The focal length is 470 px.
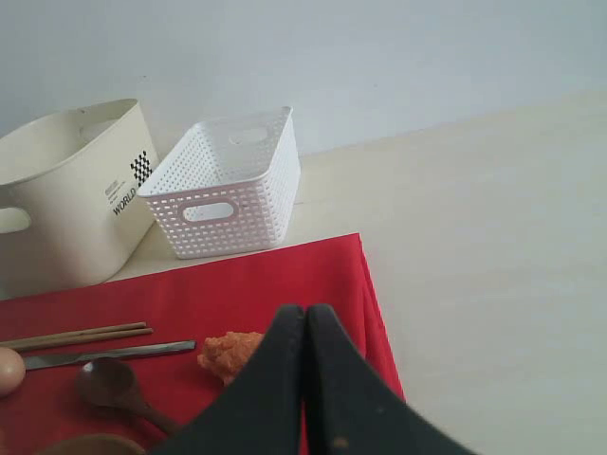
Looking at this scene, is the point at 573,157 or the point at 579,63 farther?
the point at 579,63

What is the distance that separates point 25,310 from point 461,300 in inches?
17.09

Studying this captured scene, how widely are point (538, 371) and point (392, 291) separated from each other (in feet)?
0.415

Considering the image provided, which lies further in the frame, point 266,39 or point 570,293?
point 266,39

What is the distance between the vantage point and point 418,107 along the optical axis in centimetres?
66.3

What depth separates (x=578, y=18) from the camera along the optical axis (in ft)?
1.982

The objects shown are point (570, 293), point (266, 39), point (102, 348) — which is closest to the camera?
point (570, 293)

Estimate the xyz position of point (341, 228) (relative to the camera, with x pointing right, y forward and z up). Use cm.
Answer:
(4.4, 50.5, -2.1)

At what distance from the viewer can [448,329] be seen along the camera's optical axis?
0.358 metres

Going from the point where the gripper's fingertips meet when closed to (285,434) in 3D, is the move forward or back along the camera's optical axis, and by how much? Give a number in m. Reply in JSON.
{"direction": "back", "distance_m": 0.055}

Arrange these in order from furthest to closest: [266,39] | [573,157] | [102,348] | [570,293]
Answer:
1. [266,39]
2. [573,157]
3. [102,348]
4. [570,293]

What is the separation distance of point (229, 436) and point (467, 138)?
61.6 cm

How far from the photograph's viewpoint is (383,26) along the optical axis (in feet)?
1.990

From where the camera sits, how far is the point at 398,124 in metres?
0.676

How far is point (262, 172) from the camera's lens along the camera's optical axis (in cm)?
67.7

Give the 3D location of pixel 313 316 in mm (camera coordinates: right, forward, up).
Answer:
(3, 107, -24)

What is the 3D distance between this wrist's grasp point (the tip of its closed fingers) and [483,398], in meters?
0.234

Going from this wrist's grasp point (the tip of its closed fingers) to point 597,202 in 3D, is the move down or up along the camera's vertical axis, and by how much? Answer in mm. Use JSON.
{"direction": "up", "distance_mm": 41}

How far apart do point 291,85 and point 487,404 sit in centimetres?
47.3

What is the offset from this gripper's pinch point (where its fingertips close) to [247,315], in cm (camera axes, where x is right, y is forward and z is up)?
(-5.0, 29.8, -6.1)

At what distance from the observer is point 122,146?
548mm

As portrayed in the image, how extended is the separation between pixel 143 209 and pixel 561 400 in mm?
478

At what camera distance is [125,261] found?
0.541 metres

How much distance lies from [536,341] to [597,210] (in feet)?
0.585

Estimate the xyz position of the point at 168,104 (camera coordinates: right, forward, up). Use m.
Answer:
(-0.187, 0.658, 0.147)

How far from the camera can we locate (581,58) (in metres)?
0.631

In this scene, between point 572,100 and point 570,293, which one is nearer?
point 570,293
